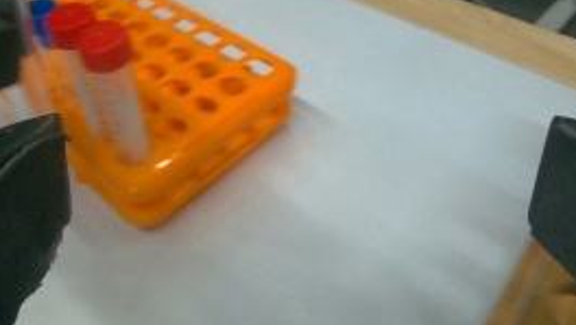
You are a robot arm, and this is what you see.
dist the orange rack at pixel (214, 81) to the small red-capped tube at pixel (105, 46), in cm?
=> My estimate is 10.0 cm.
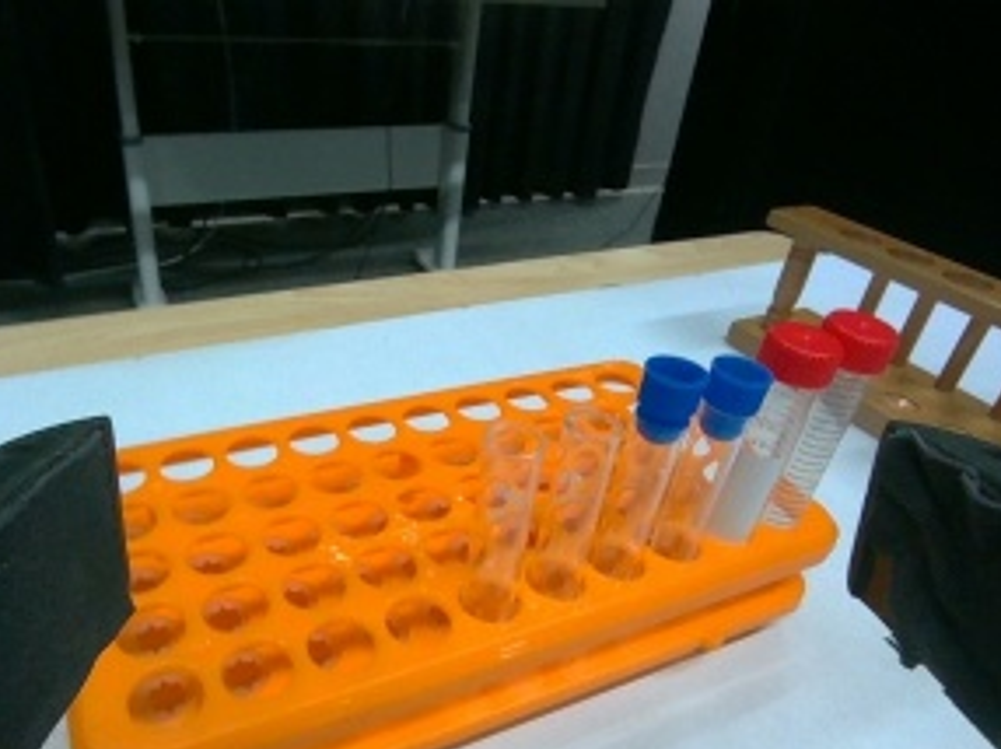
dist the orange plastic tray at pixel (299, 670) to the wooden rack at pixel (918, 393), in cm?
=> My estimate is 37.7 cm.
